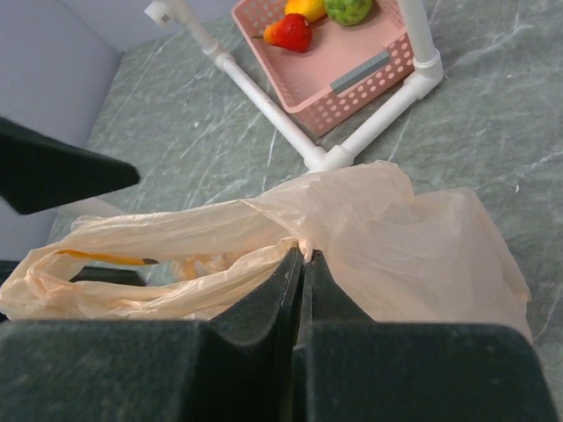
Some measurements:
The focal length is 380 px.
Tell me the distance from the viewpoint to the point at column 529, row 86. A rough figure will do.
42 cm

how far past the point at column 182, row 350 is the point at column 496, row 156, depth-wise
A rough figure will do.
38 cm

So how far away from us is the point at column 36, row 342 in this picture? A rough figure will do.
3 cm

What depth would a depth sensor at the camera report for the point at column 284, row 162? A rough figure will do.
57 cm

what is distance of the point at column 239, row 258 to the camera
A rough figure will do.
15 cm

